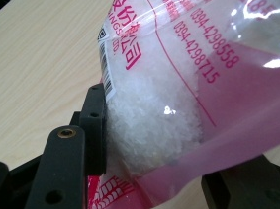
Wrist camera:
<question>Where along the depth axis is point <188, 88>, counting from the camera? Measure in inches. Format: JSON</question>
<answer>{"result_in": 2.7}</answer>
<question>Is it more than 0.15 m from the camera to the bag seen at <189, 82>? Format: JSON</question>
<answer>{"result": false}</answer>
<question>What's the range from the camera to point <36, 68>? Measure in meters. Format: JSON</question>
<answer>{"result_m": 0.273}</answer>
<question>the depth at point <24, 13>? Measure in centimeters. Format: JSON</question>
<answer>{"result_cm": 36.6}</answer>
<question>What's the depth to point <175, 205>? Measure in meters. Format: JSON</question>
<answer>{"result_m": 0.148}</answer>
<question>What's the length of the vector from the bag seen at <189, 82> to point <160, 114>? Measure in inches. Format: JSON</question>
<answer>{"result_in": 0.5}</answer>
